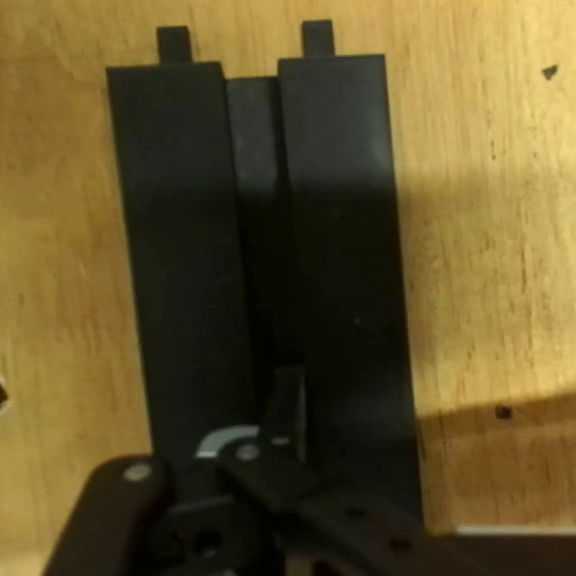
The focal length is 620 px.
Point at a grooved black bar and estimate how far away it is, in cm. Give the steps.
Pixel: (333, 89)
Endpoints: (302, 293), (402, 285)
Size in pixels = √((402 − 302)² + (293 − 285)²) = 100 px
Physical size ≈ 2.5 cm
Depth = focal length × physical size / size in pixels = 620 × 2.5 / 100 = 15.5 cm
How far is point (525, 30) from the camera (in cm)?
16.4
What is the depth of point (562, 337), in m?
0.171
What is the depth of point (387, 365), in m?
0.156
